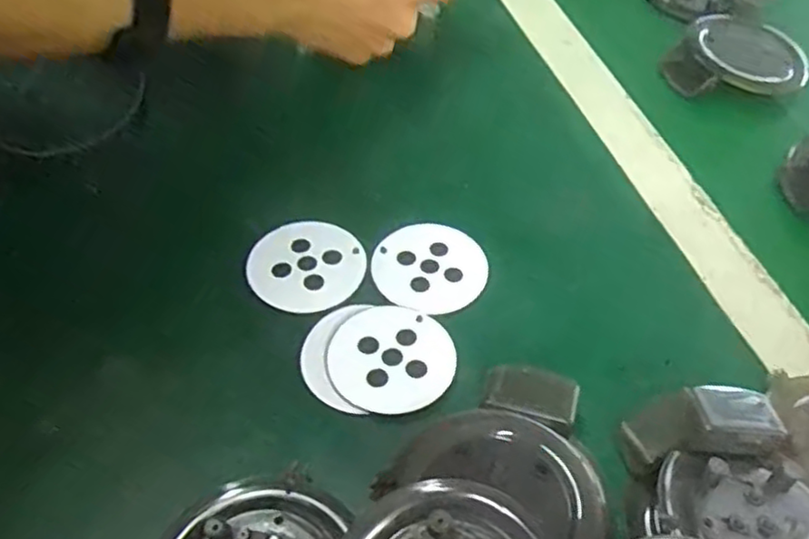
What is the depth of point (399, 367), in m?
0.336
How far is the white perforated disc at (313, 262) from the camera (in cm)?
36.8
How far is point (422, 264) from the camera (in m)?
0.371
